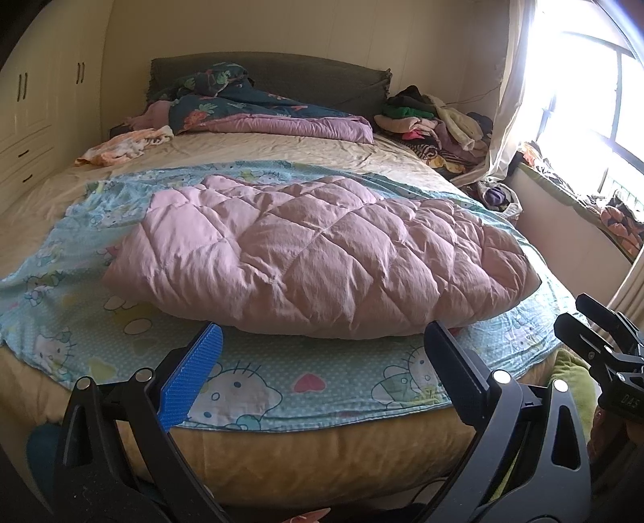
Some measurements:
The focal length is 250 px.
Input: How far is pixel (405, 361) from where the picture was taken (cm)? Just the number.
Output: 25.9
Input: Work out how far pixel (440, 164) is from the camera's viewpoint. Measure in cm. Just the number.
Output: 167.3
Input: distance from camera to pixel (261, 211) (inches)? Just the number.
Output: 11.3
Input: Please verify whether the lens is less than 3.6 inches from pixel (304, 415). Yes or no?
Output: no
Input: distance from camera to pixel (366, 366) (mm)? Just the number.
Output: 248
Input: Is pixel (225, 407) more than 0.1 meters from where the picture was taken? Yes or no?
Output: yes
